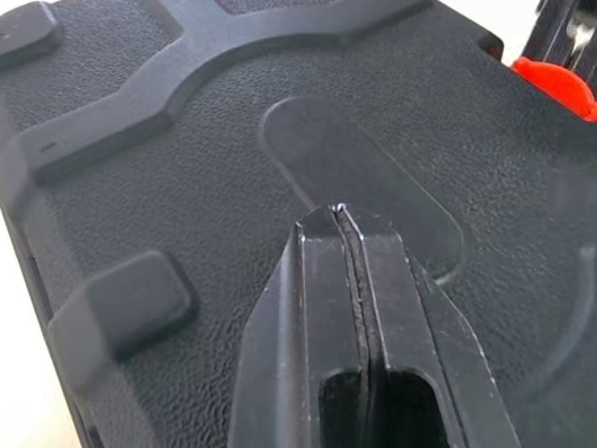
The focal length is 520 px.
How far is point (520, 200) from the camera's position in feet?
0.376

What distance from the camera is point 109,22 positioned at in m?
0.149

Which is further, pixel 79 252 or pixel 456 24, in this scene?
pixel 456 24

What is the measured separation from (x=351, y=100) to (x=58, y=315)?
8.3 centimetres

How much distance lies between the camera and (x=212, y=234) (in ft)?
0.357

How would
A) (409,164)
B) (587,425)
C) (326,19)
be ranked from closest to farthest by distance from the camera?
(587,425), (409,164), (326,19)

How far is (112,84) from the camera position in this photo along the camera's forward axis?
135 mm

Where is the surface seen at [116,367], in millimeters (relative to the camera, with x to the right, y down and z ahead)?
(-33, 26, 94)

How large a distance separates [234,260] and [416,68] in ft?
0.238

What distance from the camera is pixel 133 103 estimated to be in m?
0.128

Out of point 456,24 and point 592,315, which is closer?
point 592,315

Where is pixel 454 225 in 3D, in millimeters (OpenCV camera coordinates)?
(33, 0, 111)

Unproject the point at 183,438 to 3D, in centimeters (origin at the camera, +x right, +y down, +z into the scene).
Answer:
(-1.9, 3.6, 8.8)

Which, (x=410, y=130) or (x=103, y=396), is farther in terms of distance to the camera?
(x=410, y=130)

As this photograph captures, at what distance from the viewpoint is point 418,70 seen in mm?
136

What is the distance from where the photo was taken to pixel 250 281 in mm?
101

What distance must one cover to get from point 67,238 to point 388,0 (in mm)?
109

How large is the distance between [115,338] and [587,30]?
0.175 meters

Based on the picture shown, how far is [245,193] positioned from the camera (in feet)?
0.374

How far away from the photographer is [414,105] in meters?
0.129

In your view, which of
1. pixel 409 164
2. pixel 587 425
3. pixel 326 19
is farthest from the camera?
pixel 326 19

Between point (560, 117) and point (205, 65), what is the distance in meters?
0.090
